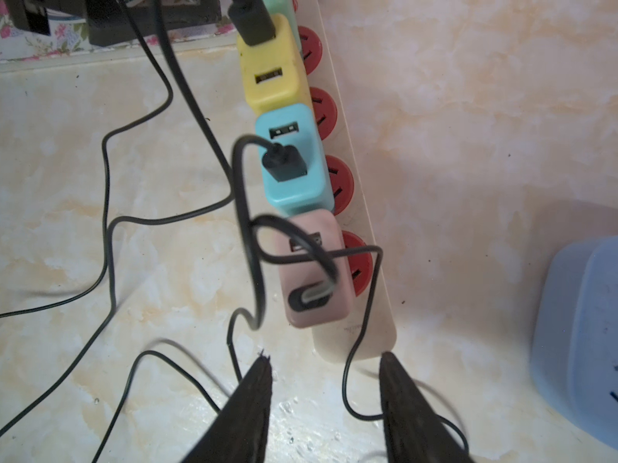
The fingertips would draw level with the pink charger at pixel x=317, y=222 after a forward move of 3.0 cm.
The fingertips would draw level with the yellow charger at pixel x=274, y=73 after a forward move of 7.0 cm.
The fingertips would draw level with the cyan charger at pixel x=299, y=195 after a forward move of 3.6 cm.
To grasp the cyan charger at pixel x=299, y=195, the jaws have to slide left.
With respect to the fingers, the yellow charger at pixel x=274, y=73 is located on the left.
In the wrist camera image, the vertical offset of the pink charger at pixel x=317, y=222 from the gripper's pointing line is 4.2 cm up.
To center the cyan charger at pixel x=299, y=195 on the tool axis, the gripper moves 1.1 cm left and 5.0 cm up.
